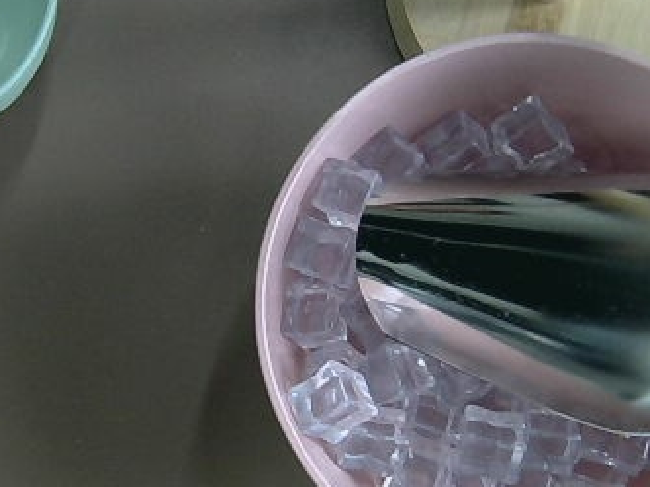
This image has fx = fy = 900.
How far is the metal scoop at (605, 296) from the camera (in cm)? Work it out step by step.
Actual size ≈ 8.7 cm
Edge pixels: (605, 180), (605, 427)
Size in pixels = 427 - 180 = 247 px
Depth = focal length × actual size / size in pixels = 900 × 8.7 / 247 = 31.7 cm
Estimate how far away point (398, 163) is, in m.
0.356
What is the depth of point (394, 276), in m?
0.327
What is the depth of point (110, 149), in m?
0.422
